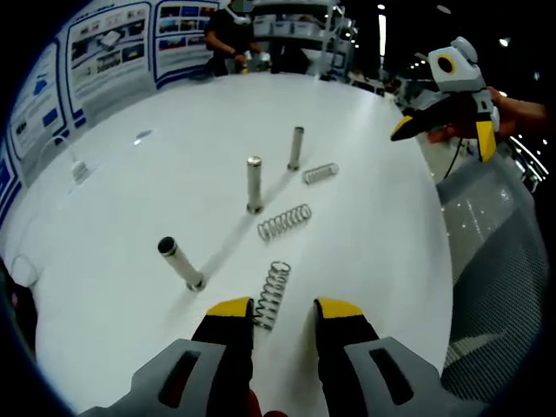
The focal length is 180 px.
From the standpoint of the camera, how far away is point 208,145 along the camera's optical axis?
265 millimetres

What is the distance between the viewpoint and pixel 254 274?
0.139m

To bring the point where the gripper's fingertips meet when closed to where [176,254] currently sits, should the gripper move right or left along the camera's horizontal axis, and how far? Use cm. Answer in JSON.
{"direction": "left", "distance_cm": 6.0}

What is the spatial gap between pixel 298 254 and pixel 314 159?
0.520 ft

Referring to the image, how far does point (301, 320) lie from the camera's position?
11.7 cm

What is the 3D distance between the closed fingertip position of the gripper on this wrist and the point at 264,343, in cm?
3.7

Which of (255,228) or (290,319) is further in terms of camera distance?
(255,228)

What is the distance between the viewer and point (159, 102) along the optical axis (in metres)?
0.511

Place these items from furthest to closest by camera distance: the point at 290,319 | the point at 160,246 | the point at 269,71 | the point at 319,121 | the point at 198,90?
the point at 269,71 → the point at 198,90 → the point at 319,121 → the point at 290,319 → the point at 160,246

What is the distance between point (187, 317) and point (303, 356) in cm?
8.8

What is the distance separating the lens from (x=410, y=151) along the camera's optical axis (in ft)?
1.166

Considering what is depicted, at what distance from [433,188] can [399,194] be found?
122mm

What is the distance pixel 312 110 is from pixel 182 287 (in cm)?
48.7

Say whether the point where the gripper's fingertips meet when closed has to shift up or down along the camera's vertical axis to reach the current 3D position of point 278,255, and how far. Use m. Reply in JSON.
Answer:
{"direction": "up", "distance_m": 0.022}

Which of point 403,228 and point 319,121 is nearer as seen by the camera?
point 403,228

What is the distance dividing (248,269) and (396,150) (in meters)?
0.392

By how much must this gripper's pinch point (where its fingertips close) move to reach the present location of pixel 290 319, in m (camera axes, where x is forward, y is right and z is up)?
(0.001, 0.003, -0.018)

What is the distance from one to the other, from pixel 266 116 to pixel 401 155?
12.23 inches

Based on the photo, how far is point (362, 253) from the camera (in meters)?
0.159

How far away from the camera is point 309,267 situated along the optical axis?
14.6 cm

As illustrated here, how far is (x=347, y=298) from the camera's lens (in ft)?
0.424

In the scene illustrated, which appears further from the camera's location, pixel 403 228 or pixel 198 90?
pixel 198 90

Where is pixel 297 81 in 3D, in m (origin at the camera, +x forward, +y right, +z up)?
(0.892, 0.098, 0.782)

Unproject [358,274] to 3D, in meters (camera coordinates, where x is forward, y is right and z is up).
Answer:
(0.144, 0.067, -0.053)

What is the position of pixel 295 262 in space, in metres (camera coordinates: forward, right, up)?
(0.149, 0.012, -0.041)

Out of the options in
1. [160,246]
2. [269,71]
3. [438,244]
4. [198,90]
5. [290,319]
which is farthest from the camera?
[269,71]

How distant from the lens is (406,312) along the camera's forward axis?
4.65 inches
